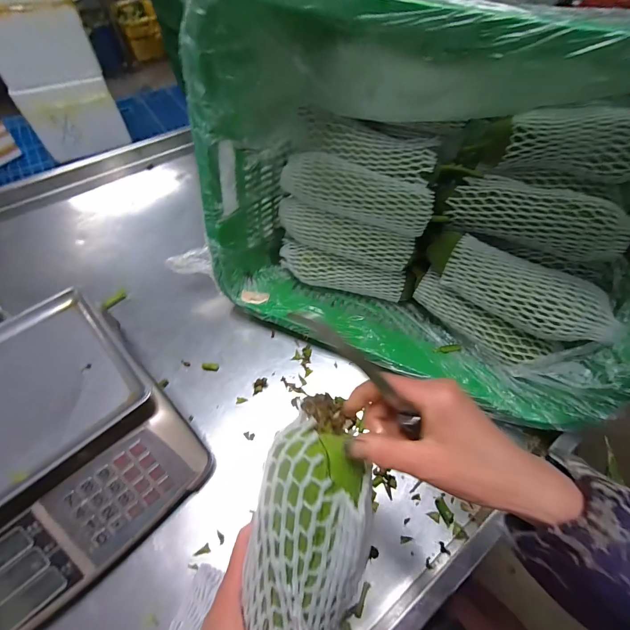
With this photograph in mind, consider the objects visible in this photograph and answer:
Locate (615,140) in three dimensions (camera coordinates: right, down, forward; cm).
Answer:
(37.2, -21.6, 40.4)

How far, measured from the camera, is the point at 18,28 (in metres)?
1.32

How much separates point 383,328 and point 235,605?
413mm

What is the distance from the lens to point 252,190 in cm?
53.3

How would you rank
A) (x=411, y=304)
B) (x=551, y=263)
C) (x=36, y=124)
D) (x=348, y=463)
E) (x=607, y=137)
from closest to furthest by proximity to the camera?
(x=348, y=463) → (x=607, y=137) → (x=551, y=263) → (x=411, y=304) → (x=36, y=124)

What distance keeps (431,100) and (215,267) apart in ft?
1.23

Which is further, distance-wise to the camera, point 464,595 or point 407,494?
point 407,494

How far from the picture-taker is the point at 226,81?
0.36m

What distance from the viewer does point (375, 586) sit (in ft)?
1.31

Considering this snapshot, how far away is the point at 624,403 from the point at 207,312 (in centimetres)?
63.8

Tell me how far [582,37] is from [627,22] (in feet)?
0.13

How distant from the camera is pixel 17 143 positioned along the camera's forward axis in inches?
67.83

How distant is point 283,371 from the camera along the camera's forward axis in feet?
1.82

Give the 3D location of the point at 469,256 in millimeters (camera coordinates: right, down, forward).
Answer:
(223, -85, 471)

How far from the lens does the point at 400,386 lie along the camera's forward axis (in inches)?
8.62

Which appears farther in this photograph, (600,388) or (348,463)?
(600,388)

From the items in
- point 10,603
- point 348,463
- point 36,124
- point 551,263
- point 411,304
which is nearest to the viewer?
point 348,463

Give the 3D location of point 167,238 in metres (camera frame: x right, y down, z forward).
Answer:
(-0.314, -0.163, 0.693)

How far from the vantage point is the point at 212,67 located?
350 millimetres

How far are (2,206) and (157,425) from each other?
28.98 inches

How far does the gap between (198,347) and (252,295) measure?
0.13 m

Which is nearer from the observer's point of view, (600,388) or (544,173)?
(600,388)

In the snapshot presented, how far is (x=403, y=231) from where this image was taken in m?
0.51
